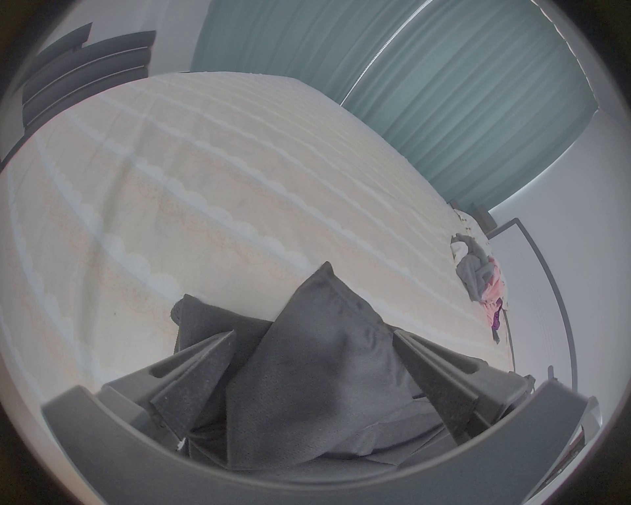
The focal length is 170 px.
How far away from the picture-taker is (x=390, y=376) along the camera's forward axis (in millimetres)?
132

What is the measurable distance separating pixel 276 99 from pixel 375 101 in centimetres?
108.4

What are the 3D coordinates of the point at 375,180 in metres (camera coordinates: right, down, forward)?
(0.149, -0.179, 0.393)

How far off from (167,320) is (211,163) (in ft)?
0.556

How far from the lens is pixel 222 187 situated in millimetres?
160

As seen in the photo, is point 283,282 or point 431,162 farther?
point 431,162

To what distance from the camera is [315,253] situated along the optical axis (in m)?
0.183

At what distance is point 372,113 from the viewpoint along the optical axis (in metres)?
1.069

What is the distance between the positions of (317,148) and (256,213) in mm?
238

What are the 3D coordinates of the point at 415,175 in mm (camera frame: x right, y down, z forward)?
(549, -421, 808)

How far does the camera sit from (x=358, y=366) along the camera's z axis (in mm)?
125

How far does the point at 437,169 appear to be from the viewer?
1.223m

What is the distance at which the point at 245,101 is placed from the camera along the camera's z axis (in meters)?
0.295

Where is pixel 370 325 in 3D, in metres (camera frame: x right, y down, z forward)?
(0.056, 0.074, 0.160)

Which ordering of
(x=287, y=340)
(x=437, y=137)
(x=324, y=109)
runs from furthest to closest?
(x=437, y=137)
(x=324, y=109)
(x=287, y=340)

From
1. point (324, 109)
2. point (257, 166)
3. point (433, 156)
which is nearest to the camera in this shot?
point (257, 166)

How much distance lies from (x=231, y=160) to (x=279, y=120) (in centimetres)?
21.3

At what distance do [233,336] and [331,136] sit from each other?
1.585 feet

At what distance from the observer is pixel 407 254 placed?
0.961 ft

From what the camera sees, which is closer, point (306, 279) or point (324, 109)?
point (306, 279)

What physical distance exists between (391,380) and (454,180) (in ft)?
5.964

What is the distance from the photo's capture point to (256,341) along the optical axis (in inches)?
4.15

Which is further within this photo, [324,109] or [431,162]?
[431,162]
